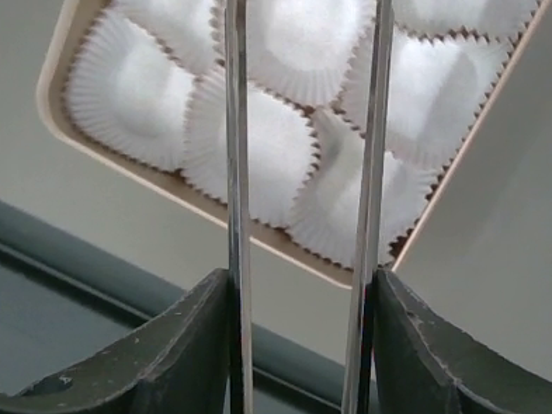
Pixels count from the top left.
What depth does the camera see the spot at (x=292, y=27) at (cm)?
25.4 cm
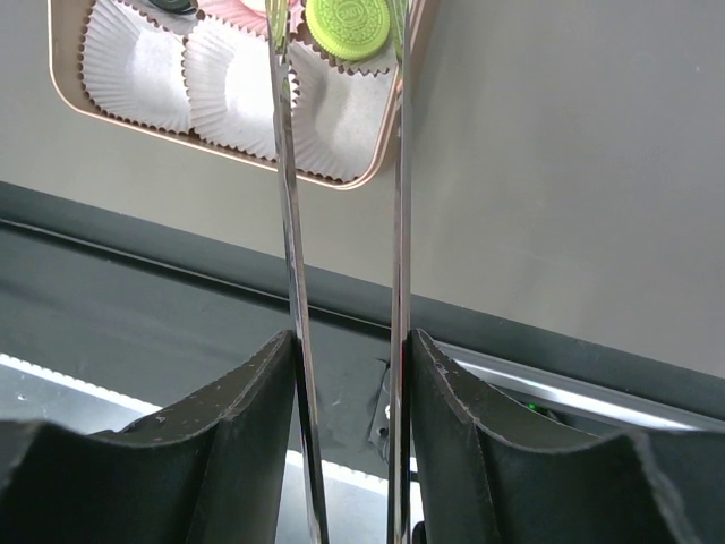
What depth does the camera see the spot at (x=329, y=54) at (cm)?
23.1 cm
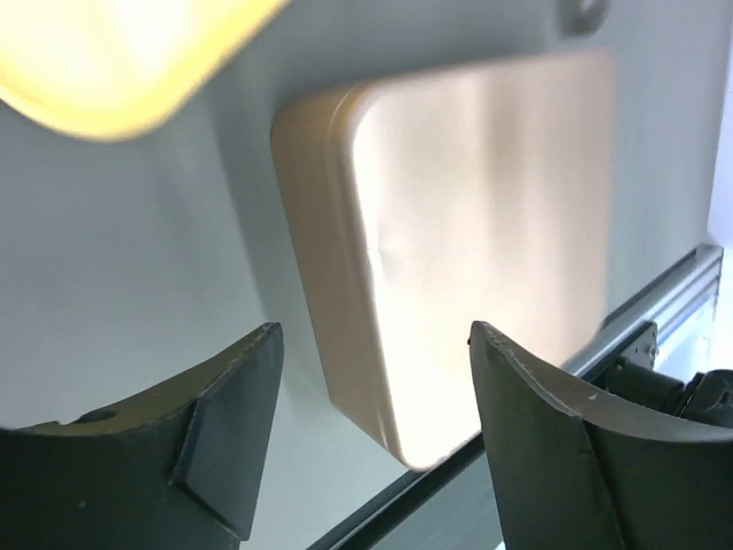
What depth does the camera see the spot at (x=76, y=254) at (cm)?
16.9 cm
